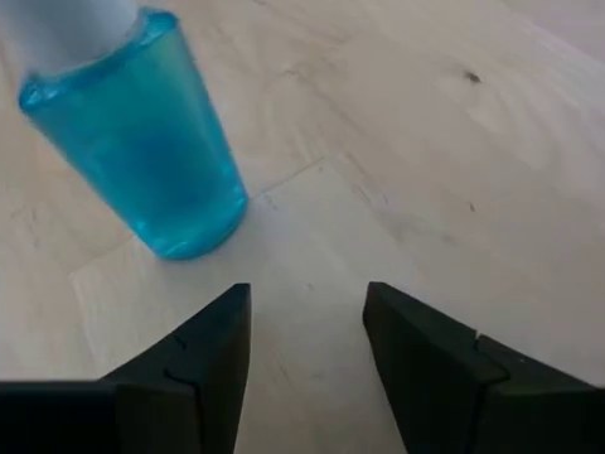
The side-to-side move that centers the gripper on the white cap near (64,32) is 5 centimetres left.
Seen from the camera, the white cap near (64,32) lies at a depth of 8 centimetres.
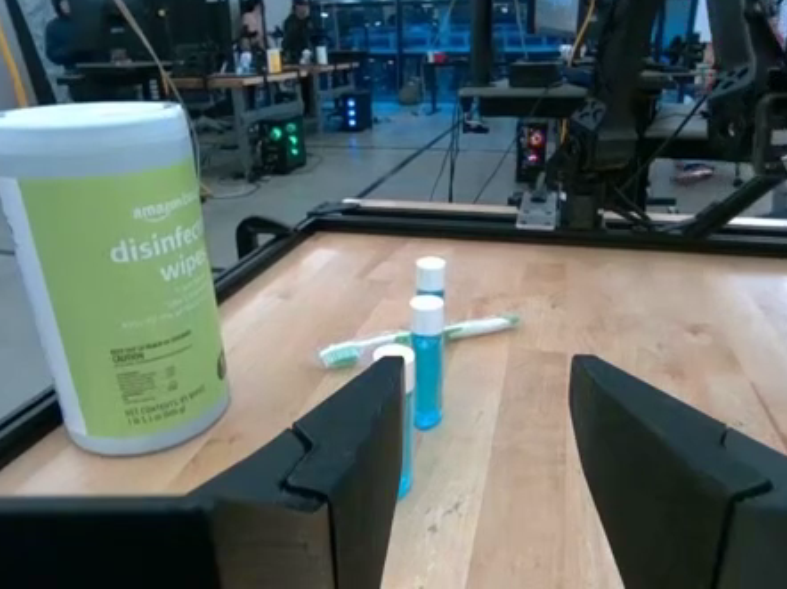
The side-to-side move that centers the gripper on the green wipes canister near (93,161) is 20 centimetres left.
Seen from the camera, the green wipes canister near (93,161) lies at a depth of 31 centimetres.
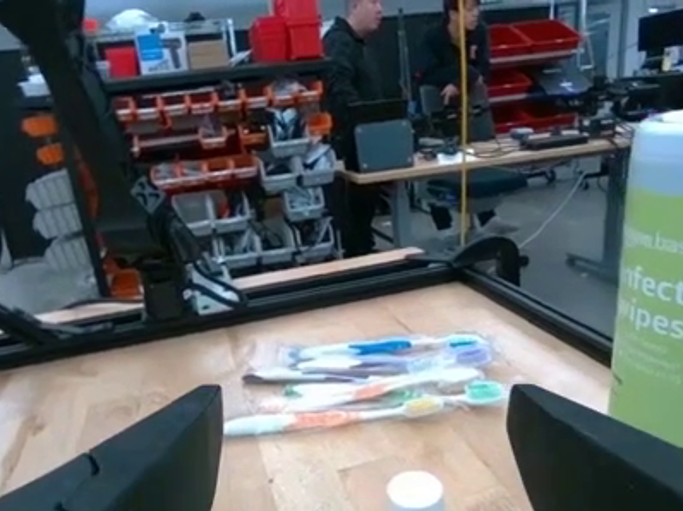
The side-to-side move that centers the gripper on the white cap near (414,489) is 3 centimetres right.
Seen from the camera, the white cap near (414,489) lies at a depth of 23 centimetres.
